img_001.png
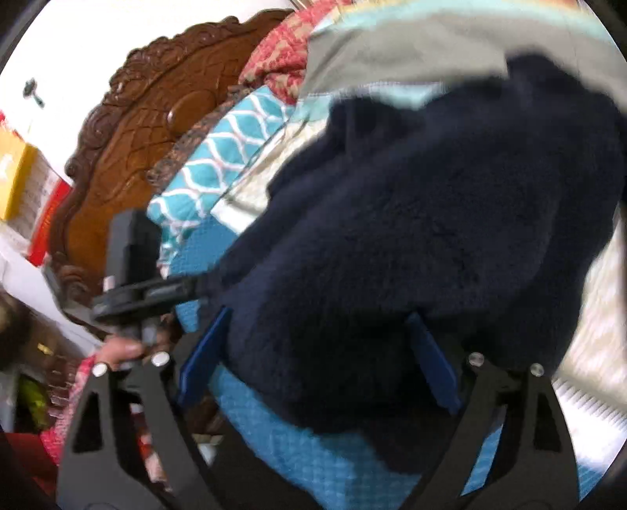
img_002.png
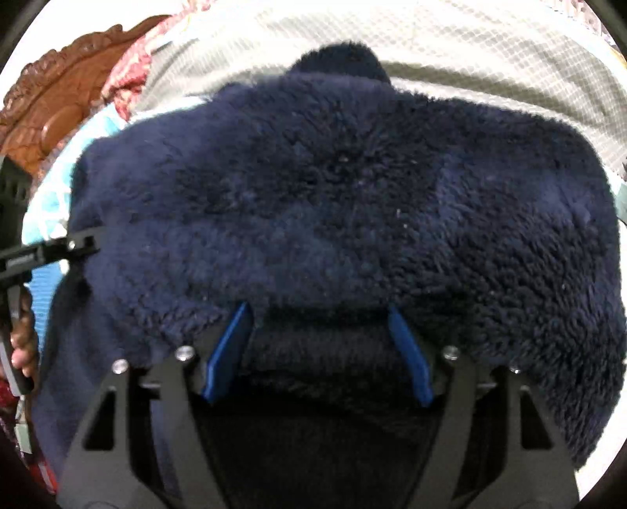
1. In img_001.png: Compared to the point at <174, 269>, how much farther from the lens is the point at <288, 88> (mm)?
105 mm
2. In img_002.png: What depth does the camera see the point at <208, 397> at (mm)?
63 mm
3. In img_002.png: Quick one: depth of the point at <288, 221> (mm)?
127 mm
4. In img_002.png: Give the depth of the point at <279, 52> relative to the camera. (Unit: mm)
279 mm
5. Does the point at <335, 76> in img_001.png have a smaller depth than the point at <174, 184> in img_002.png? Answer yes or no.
no
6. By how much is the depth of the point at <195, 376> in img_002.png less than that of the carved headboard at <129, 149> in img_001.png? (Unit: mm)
596 mm
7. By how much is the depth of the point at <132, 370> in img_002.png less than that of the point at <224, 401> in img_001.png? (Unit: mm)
172 mm
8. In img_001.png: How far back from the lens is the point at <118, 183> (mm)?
665 mm
